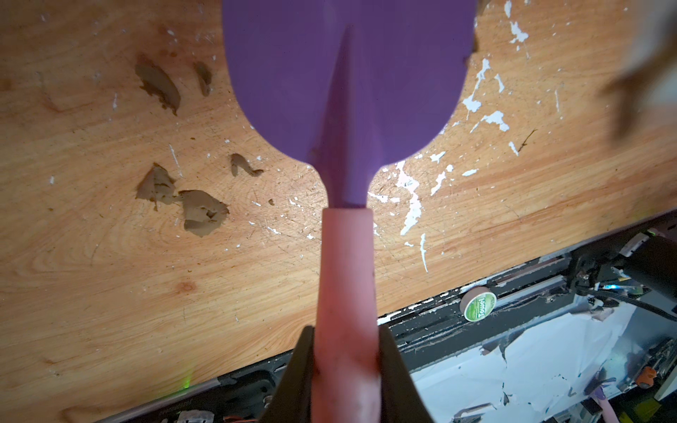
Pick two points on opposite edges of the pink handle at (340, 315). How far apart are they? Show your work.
Physical span ≈ 1.7 cm
Edges: (317, 315), (376, 315)
Span in pixels = 376 - 317 = 59 px
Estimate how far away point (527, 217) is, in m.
0.266
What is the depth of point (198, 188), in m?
0.175
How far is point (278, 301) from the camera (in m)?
0.233
